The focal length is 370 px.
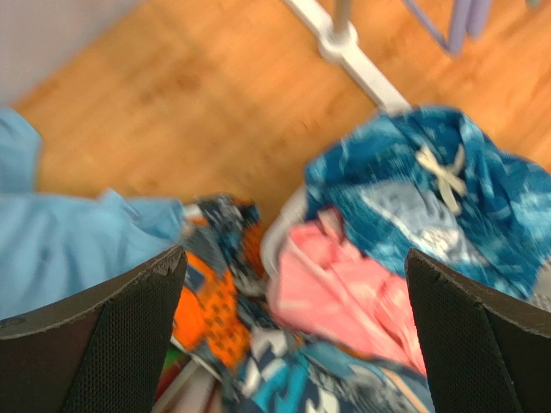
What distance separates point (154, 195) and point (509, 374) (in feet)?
1.725

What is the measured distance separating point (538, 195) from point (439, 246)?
11.6cm

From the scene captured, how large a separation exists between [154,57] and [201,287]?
379 millimetres

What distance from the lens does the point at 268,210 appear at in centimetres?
53.7

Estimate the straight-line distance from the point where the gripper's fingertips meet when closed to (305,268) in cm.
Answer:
25.5

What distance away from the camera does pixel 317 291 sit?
15.39 inches

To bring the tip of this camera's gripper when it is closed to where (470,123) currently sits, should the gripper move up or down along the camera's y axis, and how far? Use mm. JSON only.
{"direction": "up", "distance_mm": 112}

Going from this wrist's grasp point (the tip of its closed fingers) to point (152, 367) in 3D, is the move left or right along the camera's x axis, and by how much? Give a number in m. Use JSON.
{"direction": "left", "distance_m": 0.047}

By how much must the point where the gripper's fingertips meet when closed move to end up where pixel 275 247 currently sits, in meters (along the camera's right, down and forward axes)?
(-0.007, 0.026, 0.271)

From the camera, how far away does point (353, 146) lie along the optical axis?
1.333ft

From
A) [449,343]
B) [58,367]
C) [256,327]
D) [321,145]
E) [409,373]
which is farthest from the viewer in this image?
[321,145]

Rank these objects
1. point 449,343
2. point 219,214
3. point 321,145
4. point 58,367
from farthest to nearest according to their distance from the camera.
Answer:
1. point 321,145
2. point 219,214
3. point 449,343
4. point 58,367

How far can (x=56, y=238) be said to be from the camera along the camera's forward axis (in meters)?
0.436

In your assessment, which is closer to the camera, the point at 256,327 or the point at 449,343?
the point at 449,343

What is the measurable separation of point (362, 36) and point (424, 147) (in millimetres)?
258

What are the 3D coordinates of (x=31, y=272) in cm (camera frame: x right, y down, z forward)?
(-25.8, 7.0, 40.5)

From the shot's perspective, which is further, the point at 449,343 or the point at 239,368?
the point at 239,368

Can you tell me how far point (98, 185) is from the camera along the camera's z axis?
554 millimetres

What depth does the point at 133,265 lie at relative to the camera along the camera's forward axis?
42.6cm

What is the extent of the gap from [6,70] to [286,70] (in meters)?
0.393

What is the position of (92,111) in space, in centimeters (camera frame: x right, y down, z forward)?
(-27.5, -14.3, 57.5)

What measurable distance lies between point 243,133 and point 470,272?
361 millimetres

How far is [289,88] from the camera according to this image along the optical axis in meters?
0.570

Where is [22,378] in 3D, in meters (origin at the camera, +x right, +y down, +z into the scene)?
(-0.043, 0.029, 0.064)

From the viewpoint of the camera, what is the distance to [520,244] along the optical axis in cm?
39.4

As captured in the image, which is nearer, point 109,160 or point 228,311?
point 228,311

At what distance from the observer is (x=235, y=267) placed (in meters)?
0.438
